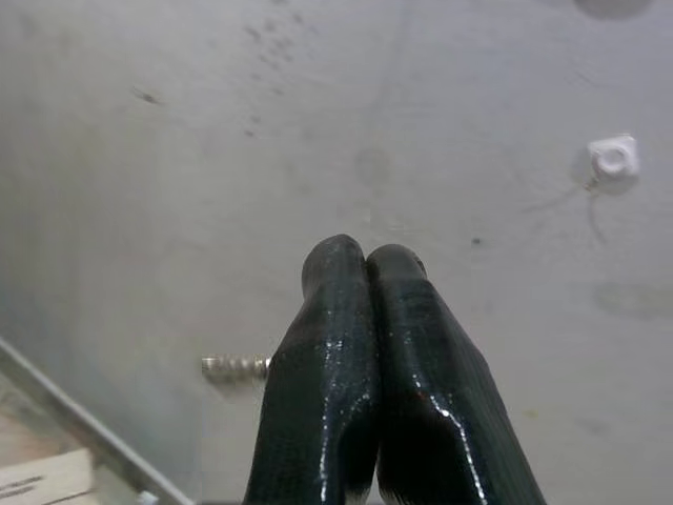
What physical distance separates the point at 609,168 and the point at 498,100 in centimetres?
14.6

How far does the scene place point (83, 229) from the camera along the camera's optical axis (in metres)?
0.883

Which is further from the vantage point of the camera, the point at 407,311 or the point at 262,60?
the point at 262,60

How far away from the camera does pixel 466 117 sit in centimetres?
53.8

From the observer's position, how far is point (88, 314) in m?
0.921

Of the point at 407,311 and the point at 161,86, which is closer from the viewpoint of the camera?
the point at 407,311

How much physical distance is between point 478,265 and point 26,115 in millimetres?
950

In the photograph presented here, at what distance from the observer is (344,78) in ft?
1.938

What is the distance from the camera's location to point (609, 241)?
0.498 meters

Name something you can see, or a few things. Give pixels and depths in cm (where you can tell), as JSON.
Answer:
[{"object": "empty white hook", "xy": [613, 159], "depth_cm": 47.7}, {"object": "silvery key", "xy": [232, 366]}]

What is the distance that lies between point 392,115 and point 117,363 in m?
0.769

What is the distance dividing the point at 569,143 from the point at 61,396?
116.2 centimetres

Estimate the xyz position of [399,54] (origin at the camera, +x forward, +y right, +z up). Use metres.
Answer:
(0.556, 0.078, 0.251)

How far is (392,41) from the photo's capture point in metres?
0.556

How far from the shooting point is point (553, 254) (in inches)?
20.66

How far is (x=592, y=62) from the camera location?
1.556ft

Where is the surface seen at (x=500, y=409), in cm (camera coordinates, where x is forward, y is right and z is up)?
(6.1, 2.3, -2.3)

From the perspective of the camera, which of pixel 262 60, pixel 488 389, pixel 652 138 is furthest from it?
pixel 262 60
